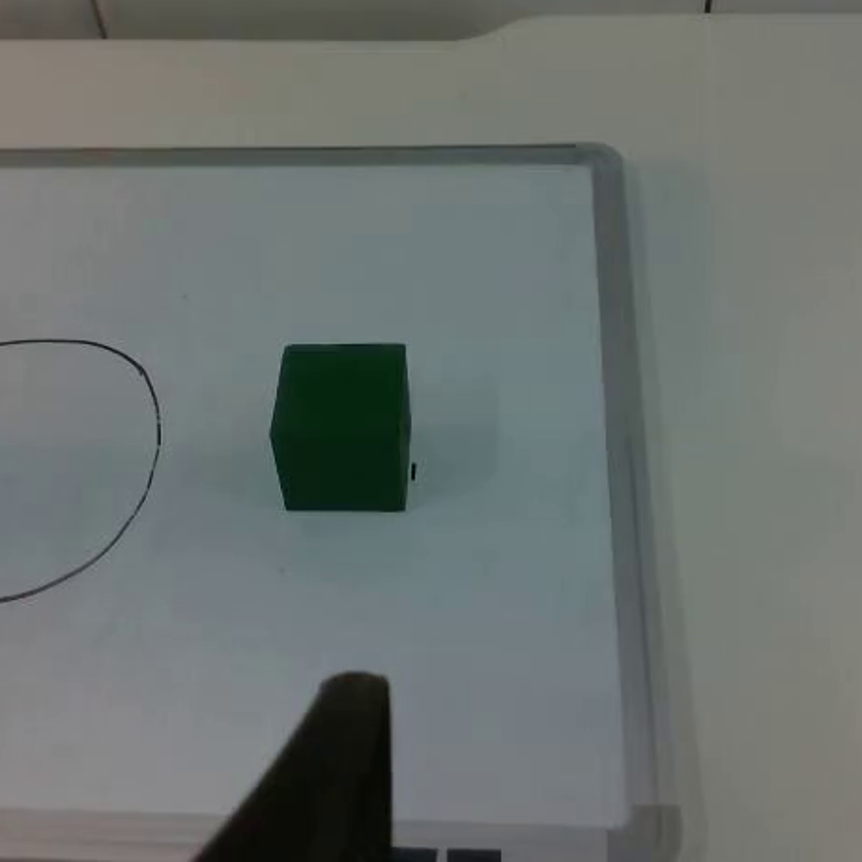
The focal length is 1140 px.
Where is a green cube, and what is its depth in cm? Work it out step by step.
Location: (339, 427)
Edge pixels: (340, 344), (340, 511)
Span in pixels = 511 − 344 = 167 px
Actual span ≈ 6.7 cm
Depth = focal length × actual span / span in pixels = 1140 × 6.7 / 167 = 45.7 cm
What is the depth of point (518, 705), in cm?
40.2
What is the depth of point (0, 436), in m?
0.499
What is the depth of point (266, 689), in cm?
41.2
